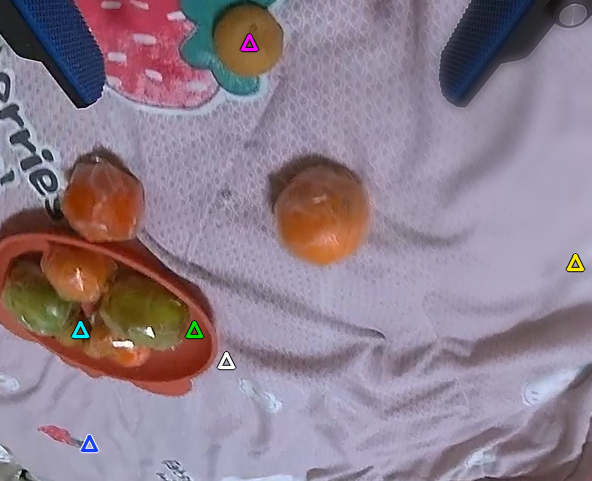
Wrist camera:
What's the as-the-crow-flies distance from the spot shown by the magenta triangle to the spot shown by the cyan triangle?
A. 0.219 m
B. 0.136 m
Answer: A.
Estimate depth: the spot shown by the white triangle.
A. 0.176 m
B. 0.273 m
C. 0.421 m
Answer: B.
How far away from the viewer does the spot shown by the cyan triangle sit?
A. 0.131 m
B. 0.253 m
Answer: B.
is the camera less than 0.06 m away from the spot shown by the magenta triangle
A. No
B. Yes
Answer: A.
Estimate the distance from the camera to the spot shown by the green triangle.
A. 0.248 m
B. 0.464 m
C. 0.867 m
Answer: A.
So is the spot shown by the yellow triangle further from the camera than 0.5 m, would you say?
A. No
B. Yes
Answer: A.
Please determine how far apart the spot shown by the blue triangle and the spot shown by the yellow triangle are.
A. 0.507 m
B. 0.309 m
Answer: A.
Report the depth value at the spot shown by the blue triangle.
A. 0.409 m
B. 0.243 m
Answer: A.
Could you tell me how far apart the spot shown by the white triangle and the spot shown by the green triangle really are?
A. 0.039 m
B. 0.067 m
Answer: A.
